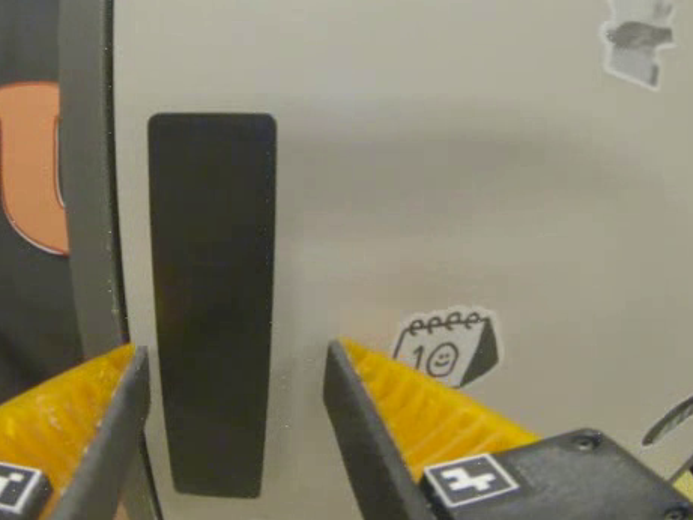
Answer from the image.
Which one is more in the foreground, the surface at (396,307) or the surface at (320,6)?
Between the surface at (396,307) and the surface at (320,6), the one that comes first in depth is the surface at (320,6).
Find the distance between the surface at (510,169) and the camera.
Measured from the camera, the surface at (510,169) is 15.3 cm away.
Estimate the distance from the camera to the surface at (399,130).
The depth of the surface at (399,130) is 14.5 cm.
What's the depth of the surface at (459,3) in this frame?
The range from the camera to the surface at (459,3) is 13.4 cm.
